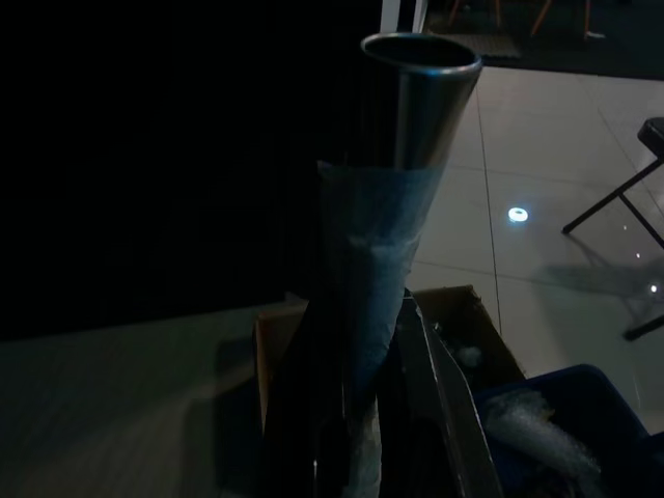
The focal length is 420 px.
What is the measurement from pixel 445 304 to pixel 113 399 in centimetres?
70.3

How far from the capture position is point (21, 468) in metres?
0.780

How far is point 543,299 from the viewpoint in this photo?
1050 mm

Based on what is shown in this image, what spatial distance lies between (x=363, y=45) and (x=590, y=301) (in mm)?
1185

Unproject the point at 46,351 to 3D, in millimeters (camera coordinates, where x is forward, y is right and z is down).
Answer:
(918, -637, 222)

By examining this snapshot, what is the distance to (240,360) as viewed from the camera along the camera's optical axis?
0.910 metres

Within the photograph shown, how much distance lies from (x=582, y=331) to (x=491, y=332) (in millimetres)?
354

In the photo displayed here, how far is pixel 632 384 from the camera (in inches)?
34.67

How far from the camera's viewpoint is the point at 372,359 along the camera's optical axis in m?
0.074

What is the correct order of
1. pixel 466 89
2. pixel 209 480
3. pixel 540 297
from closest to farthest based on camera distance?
pixel 466 89
pixel 209 480
pixel 540 297

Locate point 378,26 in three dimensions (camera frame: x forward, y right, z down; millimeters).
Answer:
(601, 64, -324)

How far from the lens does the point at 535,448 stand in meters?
0.604

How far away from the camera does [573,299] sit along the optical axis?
1052mm

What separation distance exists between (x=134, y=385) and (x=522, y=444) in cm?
73.7

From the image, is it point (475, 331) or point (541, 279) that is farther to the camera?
point (541, 279)

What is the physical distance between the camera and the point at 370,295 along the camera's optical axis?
66 mm

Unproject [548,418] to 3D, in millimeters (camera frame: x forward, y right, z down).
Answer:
(647, 333, 261)

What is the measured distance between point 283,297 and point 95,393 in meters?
0.439

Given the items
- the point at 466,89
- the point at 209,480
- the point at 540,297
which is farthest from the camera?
the point at 540,297

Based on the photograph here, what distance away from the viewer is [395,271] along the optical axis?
0.211ft

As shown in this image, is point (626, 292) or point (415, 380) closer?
point (415, 380)

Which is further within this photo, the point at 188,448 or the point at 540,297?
the point at 540,297
